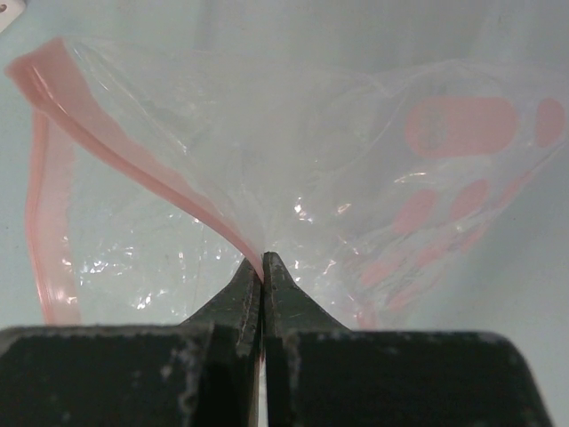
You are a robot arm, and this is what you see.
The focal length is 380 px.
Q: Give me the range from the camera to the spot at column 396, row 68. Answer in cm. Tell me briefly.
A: The range from the camera to the spot at column 396, row 68 is 35.7 centimetres.
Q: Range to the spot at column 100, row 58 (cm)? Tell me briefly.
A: The z-distance from the camera to the spot at column 100, row 58 is 33.6 centimetres.
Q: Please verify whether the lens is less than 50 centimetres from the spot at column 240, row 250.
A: yes
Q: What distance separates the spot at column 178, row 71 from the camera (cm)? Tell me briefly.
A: From the viewpoint of this photo, the spot at column 178, row 71 is 34.2 centimetres away.
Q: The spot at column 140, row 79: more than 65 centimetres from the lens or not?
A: no
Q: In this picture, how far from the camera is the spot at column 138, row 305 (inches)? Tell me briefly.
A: Along the camera's viewing axis, the spot at column 138, row 305 is 13.9 inches out.
